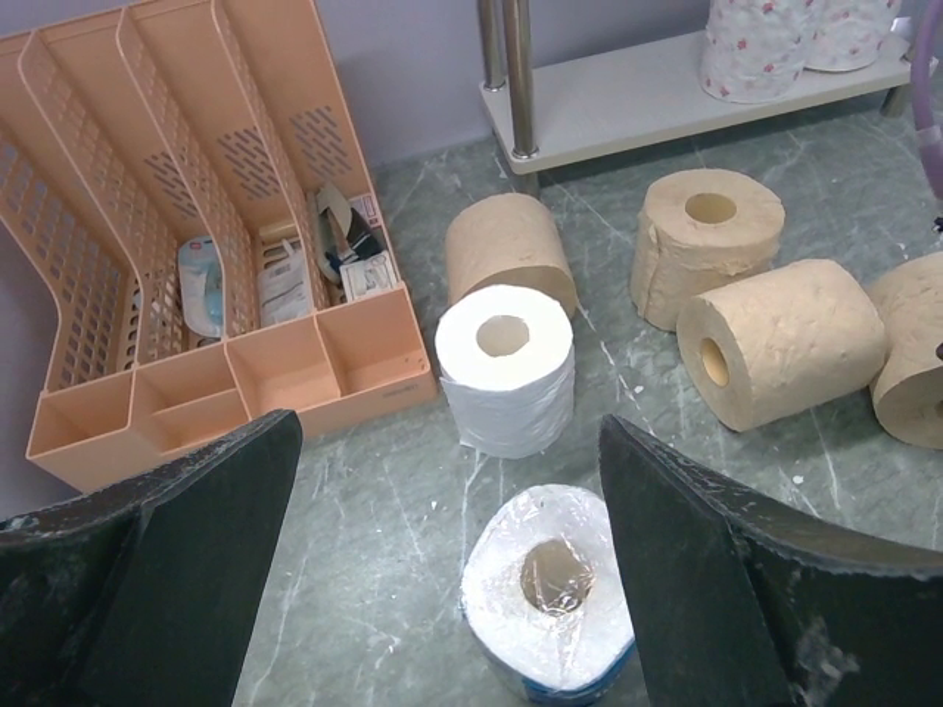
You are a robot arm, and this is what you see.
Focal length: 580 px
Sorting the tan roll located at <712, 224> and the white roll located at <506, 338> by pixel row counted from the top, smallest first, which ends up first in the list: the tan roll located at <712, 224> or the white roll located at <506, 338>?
the tan roll
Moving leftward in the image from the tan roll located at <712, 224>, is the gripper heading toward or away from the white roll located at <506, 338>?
toward
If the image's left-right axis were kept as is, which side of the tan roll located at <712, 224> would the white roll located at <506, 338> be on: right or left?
left
